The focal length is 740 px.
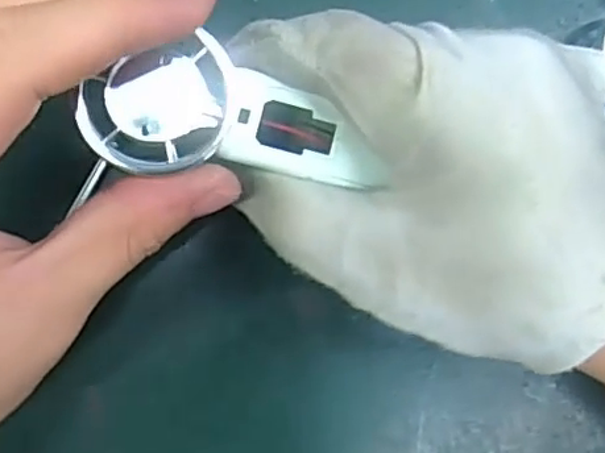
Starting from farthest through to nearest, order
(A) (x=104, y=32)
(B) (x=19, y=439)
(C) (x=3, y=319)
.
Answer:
(B) (x=19, y=439)
(C) (x=3, y=319)
(A) (x=104, y=32)

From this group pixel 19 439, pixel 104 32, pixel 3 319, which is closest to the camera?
pixel 104 32

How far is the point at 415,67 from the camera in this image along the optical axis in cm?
16.7

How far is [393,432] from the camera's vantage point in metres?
0.280

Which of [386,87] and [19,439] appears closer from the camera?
[386,87]

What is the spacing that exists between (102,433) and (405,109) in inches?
6.54

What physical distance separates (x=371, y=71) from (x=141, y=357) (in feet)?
0.472

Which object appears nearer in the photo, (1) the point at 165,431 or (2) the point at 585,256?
(2) the point at 585,256

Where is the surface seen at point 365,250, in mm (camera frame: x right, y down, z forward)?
(16, 6, 187)

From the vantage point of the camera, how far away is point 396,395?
0.279 m

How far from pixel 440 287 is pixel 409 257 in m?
0.011

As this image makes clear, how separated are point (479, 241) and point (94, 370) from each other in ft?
0.491

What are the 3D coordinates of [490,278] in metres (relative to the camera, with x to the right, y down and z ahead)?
(0.045, 0.012, 0.180)

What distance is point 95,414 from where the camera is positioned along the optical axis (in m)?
0.262

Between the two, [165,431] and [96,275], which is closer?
[96,275]

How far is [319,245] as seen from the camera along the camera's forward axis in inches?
7.55

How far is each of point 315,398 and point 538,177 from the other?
141 millimetres

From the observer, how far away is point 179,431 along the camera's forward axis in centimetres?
26.9

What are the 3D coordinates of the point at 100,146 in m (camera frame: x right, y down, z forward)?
(-0.048, -0.019, 0.173)

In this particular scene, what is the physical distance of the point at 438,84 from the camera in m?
0.164

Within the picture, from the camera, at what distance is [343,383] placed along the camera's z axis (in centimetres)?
27.8

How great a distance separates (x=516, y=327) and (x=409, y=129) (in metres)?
0.060

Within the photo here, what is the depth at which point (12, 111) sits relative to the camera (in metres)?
0.139
